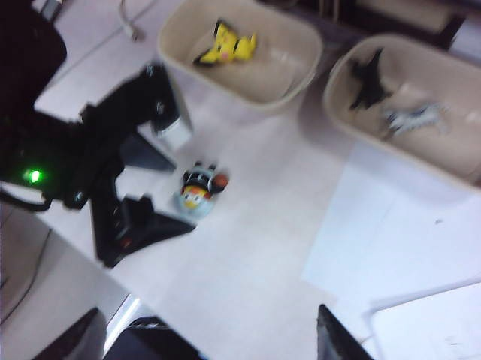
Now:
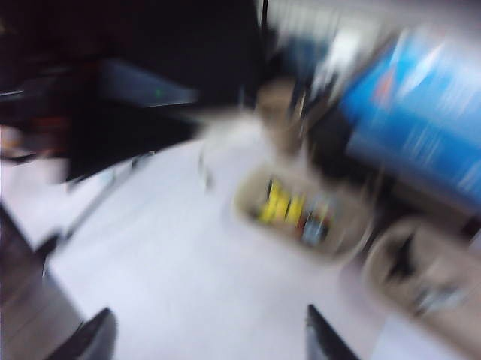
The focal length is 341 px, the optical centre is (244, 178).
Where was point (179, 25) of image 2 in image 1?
out of view
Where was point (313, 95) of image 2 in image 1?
out of view
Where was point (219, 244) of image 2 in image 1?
hidden
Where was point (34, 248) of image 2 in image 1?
out of view
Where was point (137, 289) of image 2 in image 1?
hidden
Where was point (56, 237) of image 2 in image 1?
out of view
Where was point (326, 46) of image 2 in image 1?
out of view
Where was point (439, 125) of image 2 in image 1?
out of view
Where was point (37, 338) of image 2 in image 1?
[10, 248]
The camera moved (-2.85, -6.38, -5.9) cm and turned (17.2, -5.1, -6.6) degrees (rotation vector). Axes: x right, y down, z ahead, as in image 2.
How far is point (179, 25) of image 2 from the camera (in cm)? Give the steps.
Same point in image 1: out of view, so can't triangulate
Depth by eye ≈ 47.9 cm
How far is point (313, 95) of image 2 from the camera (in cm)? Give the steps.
Same point in image 1: out of view, so can't triangulate
Depth by eye ≈ 50.0 cm
